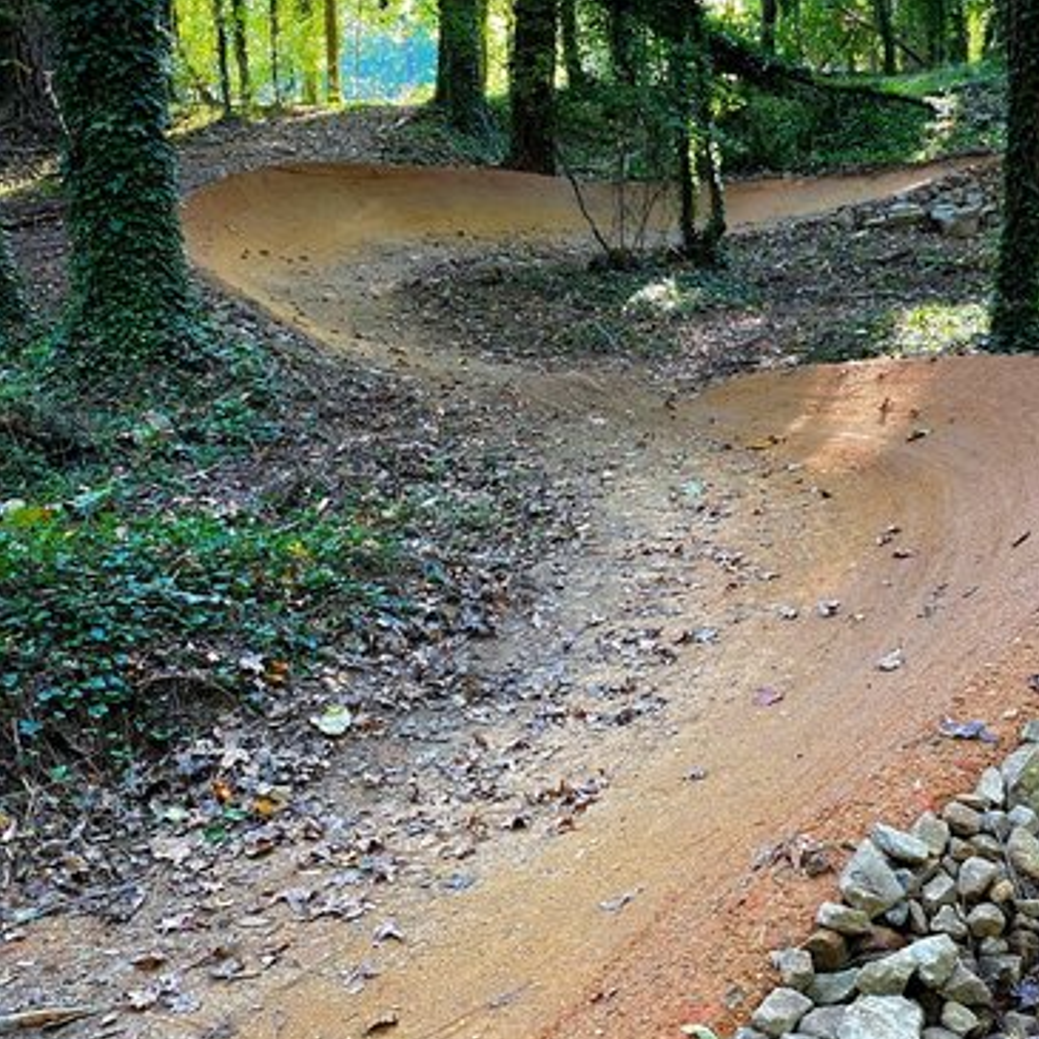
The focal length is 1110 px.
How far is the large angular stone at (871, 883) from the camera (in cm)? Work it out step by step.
Edge pixels: (857, 846), (899, 904)
Physical span ≈ 22.8 cm
Apparent span = √((899 - 857)² + (904 - 846)²) = 72 px
Distance from the camera = focal length × physical span / apparent span = 1110 × 22.8 / 72 = 351.5 cm
